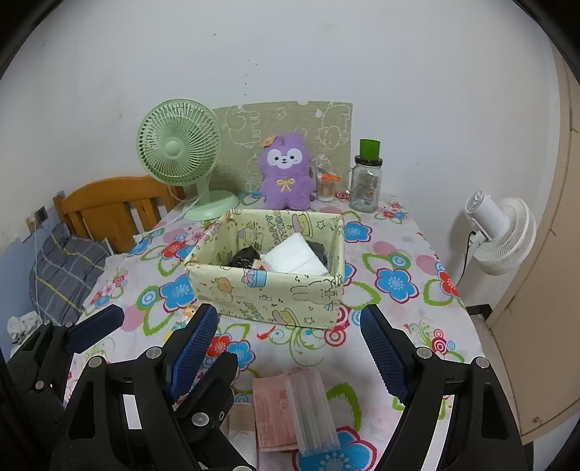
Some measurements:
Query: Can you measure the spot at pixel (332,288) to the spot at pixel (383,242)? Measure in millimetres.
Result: approx. 269 mm
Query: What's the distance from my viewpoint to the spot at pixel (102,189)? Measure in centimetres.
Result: approx. 67.2 cm
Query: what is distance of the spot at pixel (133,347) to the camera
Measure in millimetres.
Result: approx. 252 mm
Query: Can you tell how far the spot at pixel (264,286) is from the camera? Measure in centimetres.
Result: approx. 24.3 cm
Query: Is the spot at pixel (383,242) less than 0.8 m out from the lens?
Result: yes
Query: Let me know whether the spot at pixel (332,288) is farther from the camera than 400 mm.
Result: no
